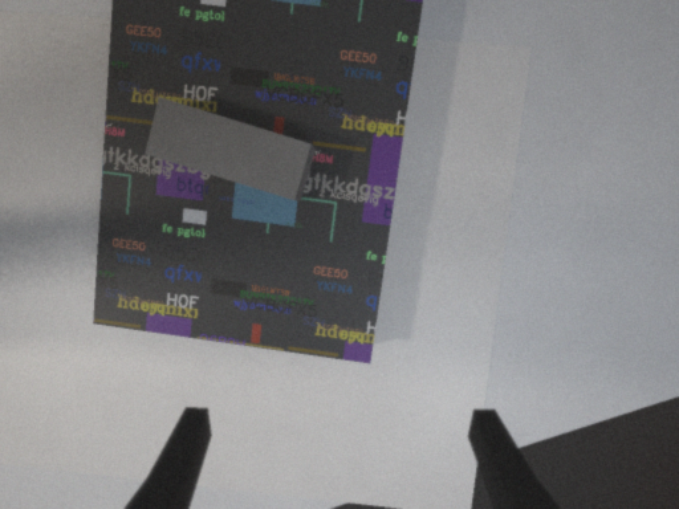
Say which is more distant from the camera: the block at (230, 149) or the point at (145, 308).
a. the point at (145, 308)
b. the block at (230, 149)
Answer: a
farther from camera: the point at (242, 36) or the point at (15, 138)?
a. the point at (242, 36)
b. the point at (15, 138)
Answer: b
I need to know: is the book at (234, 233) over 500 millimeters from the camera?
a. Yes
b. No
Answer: b
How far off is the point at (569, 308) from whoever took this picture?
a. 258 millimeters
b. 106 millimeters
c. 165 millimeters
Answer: a
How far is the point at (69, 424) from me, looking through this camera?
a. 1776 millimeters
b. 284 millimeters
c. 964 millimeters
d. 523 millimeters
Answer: b
